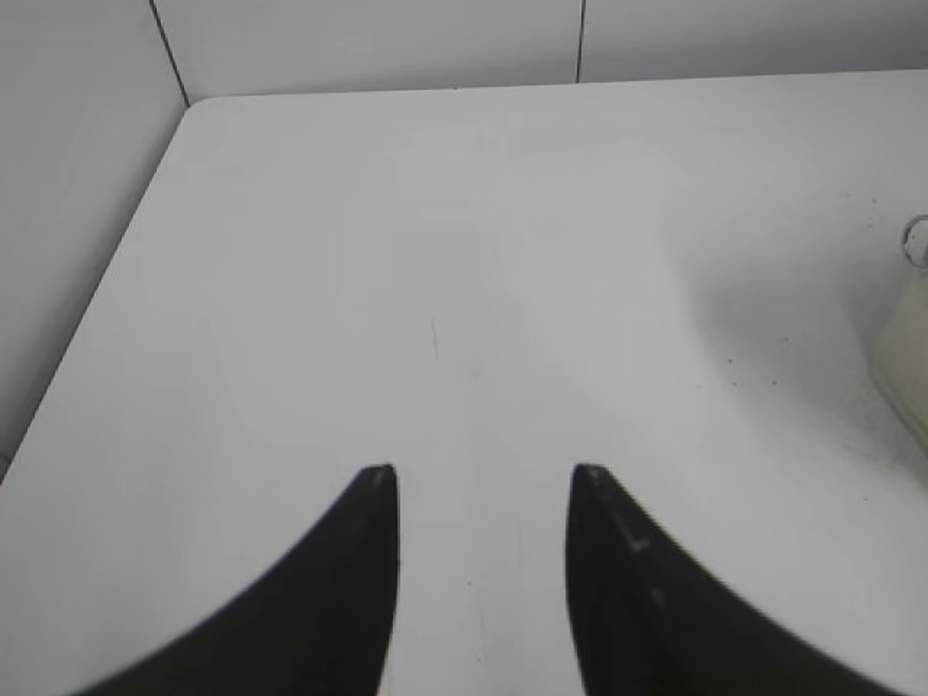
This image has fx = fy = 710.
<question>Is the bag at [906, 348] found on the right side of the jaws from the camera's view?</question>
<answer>Yes</answer>
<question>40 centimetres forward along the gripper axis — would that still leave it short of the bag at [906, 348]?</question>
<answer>No</answer>
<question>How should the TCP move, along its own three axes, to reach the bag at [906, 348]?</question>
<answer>Right by 23.7 centimetres / down by 7.8 centimetres / forward by 26.5 centimetres</answer>
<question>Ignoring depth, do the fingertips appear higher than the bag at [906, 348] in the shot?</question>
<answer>No</answer>
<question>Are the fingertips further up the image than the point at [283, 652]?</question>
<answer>Yes</answer>
